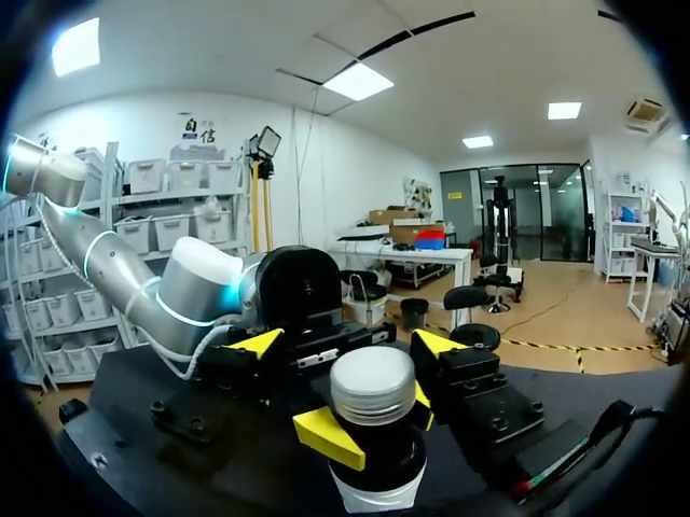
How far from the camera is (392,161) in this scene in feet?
11.814

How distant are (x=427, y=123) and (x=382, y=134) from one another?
0.789 m

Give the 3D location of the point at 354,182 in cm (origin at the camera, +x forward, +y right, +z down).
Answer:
(300.1, 4.5, -101.5)

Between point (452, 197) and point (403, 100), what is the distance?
3.129 meters

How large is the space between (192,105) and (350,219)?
2419 millimetres

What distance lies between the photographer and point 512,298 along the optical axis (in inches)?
87.07

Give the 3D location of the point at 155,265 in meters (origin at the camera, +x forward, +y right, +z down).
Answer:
(1.274, -1.507, 0.068)

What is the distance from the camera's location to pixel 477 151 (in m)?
3.802

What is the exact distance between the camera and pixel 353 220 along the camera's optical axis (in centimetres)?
302.7

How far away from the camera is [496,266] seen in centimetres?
244.4

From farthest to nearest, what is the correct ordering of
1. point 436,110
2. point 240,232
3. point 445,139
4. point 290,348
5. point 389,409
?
point 445,139, point 436,110, point 240,232, point 290,348, point 389,409

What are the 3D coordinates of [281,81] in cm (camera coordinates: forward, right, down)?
(170.9, -69.5, -176.9)

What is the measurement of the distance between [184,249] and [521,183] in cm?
525.5

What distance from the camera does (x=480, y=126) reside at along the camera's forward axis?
2.705m

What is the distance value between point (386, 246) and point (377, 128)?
2145mm

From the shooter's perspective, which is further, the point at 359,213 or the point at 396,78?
the point at 359,213

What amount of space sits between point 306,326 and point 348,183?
115.85 inches

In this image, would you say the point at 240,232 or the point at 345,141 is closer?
the point at 240,232

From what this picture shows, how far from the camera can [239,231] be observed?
173.7 centimetres

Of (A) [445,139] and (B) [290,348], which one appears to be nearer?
(B) [290,348]

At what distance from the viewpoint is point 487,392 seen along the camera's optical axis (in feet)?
0.202

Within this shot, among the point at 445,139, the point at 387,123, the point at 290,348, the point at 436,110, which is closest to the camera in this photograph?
the point at 290,348

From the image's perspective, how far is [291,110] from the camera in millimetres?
2238
